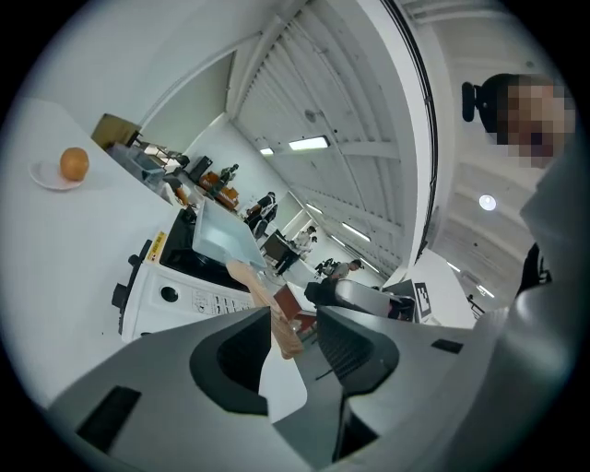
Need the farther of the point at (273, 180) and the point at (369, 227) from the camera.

point at (273, 180)

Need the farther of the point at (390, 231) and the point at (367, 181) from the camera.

point at (390, 231)

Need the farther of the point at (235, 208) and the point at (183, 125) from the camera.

point at (235, 208)

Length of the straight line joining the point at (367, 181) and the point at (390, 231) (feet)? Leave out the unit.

5.0

